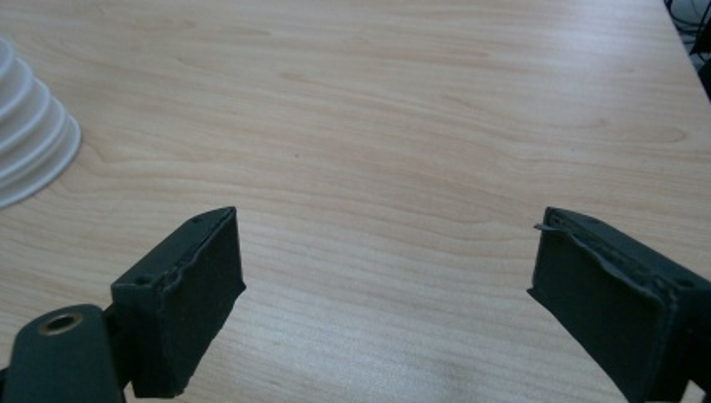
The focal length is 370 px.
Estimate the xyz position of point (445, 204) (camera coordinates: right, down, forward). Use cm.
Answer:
(4.6, 0.2, 18.7)

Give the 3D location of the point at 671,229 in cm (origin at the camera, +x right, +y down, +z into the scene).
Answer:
(15.1, 1.3, 17.3)

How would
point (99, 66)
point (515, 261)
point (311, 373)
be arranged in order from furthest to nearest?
point (99, 66), point (515, 261), point (311, 373)

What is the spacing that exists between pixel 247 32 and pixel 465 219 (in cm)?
24.2

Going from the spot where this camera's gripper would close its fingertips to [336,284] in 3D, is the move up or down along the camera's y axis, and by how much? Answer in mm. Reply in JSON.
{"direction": "down", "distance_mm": 31}

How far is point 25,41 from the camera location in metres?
0.311

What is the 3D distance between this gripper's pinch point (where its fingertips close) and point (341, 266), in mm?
63

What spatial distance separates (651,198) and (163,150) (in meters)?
0.271

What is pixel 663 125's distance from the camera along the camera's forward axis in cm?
21.6

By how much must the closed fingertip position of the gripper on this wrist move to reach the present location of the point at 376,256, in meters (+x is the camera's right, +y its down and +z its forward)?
(0.001, 0.019, 0.058)

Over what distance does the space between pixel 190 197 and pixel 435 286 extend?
0.445 ft

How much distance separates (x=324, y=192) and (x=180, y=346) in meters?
0.131

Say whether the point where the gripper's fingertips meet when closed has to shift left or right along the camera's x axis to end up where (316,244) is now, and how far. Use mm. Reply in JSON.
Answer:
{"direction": "left", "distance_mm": 27}

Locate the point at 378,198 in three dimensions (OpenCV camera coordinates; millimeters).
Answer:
(12, -1, 191)

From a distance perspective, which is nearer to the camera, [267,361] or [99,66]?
[267,361]

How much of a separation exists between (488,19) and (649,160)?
0.171 m

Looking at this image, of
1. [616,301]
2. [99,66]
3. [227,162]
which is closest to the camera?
[616,301]

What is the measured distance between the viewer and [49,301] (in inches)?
6.43

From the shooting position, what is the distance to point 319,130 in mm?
226

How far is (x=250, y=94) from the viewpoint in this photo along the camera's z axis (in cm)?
25.1

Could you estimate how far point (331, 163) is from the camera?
208mm

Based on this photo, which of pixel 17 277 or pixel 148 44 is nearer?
pixel 17 277

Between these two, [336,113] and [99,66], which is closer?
[336,113]

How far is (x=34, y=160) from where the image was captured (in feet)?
0.642

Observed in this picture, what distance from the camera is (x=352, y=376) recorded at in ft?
0.457

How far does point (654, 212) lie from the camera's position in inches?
7.05

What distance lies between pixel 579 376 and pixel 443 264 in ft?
0.214
